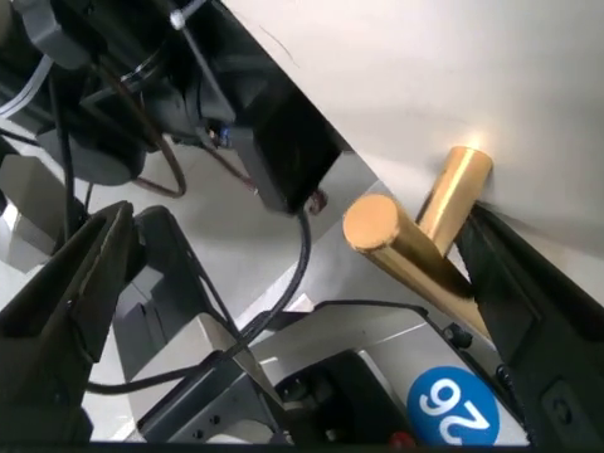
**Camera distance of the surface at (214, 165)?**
69.7cm

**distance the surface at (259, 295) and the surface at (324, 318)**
36.9cm

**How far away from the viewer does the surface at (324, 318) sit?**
63.2cm

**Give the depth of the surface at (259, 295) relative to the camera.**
97.6cm

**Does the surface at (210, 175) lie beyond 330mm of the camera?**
yes

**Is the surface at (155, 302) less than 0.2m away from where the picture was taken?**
no

